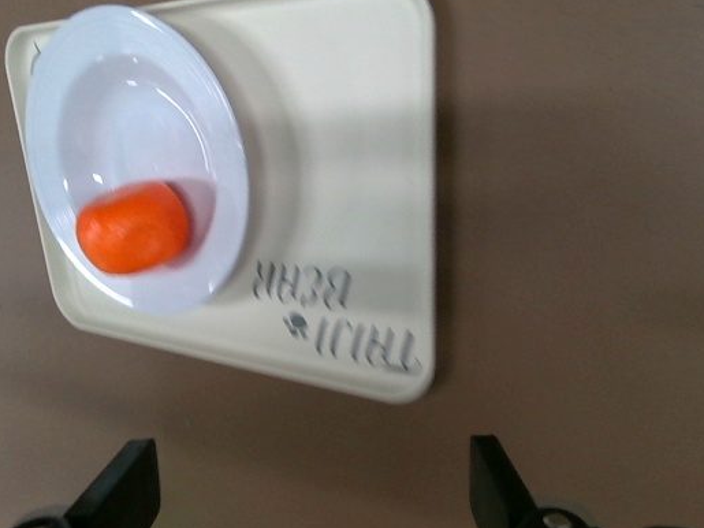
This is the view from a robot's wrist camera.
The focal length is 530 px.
the plate seen at 126,106 fingertip range - 34.4 cm.
hand-cam up/down offset from the gripper axis to the orange seen at 133,229 - 5.3 cm up.
the orange seen at 133,229 left/right of gripper - Left.
